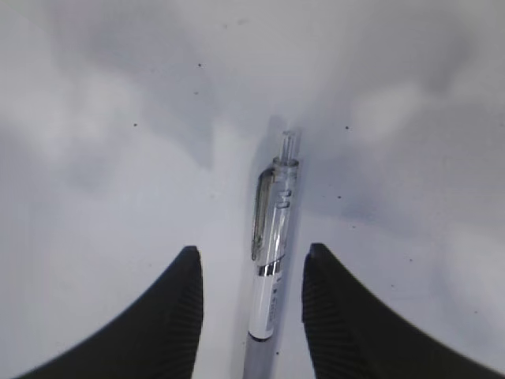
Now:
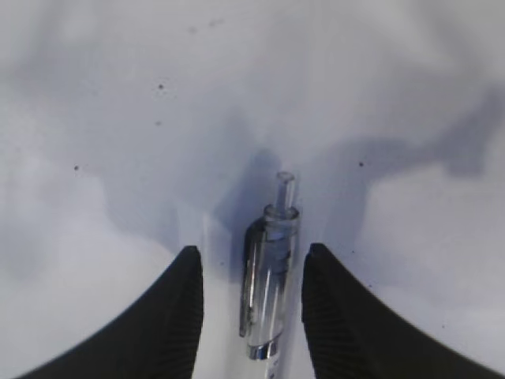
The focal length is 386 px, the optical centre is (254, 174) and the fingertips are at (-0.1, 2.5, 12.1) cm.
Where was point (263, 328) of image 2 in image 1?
[270, 251]
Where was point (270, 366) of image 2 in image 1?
[274, 282]
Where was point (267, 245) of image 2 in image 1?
[274, 185]
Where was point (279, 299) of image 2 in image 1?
[282, 228]
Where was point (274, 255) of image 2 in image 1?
[279, 193]
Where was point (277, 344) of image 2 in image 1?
[280, 264]
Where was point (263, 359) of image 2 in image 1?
[269, 275]
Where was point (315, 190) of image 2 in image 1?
[313, 138]
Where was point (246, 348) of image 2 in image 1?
[256, 268]
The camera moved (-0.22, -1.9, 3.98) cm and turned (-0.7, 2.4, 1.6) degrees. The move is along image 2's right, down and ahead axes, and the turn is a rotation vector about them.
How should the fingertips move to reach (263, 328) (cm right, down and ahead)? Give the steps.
Same point in image 1: (270, 251)
Lens distortion: small
Corrected for the turn = (270, 251) rotated by (0.7, -2.4, -1.6) degrees = (256, 246)
Disparity in y = 246 - 328 = -82 px
Pixels from centre = 246 - 174 = 72 px
Depth = (focal length * move down - pixels from centre * move ahead) / disparity = (386 * (-1.9) - 72 * 3.98) / (-82) = (-733.4 - 286.56) / (-82) = -1019.96 / (-82) = 12.4 cm
Right of the camera = (x - centre x) * depth / focal length = (263 - 254) * 12.4 / 386 = 0.3 cm
Down from the camera = (y - centre y) * depth / focal length = (328 - 174) * 12.4 / 386 = 4.9 cm
From the fingertips = (right, down, depth) - fingertips = (0.3, 4.9, 12.4) - (-0.1, 2.5, 12.1) = (0.4, 2.4, 0.3) cm
Between the fingers? no
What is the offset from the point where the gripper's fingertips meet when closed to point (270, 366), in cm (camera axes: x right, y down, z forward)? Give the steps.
Same point in image 1: (274, 282)
Lens distortion: small
Corrected for the turn = (274, 282) rotated by (0.7, -2.4, -1.6) degrees = (261, 276)
Disparity in y = 276 - 366 = -90 px
Pixels from centre = 276 - 174 = 102 px
Depth = (focal length * move down - pixels from centre * move ahead) / disparity = (386 * (-1.9) - 102 * 3.98) / (-90) = (-733.4 - 405.96) / (-90) = -1139.36 / (-90) = 12.7 cm
Right of the camera = (x - centre x) * depth / focal length = (270 - 254) * 12.7 / 386 = 0.5 cm
Down from the camera = (y - centre y) * depth / focal length = (366 - 174) * 12.7 / 386 = 6.3 cm
From the fingertips = (right, down, depth) - fingertips = (0.5, 6.3, 12.7) - (-0.1, 2.5, 12.1) = (0.6, 3.8, 0.6) cm
Between the fingers? no
